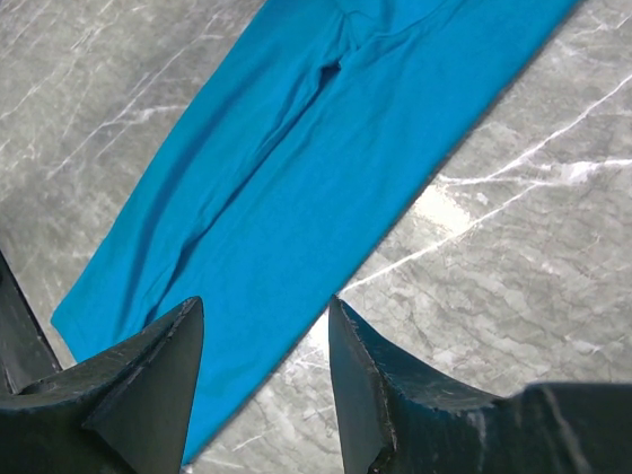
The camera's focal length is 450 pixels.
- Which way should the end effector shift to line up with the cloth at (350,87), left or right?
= right
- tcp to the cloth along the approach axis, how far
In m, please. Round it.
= 0.23
